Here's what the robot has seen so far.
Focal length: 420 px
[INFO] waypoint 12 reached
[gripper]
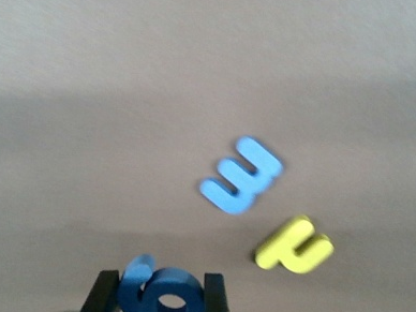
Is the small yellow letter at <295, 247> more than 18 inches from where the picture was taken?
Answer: No
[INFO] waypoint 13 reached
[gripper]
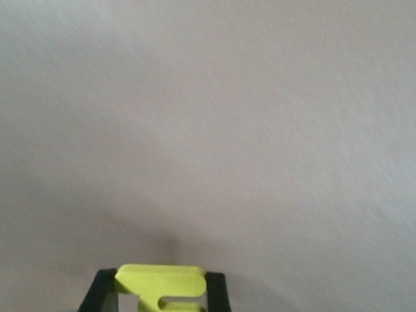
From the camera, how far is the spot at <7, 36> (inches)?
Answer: Approximately 7 inches
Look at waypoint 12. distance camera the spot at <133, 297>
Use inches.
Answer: Approximately 6 inches
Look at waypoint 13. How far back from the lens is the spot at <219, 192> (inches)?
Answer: Approximately 7 inches
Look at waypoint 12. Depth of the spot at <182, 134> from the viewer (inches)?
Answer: Approximately 8 inches
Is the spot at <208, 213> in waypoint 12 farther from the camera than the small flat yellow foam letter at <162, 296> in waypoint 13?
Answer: Yes
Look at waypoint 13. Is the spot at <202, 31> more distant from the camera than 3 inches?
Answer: Yes
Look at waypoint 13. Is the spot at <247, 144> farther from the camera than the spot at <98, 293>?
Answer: Yes
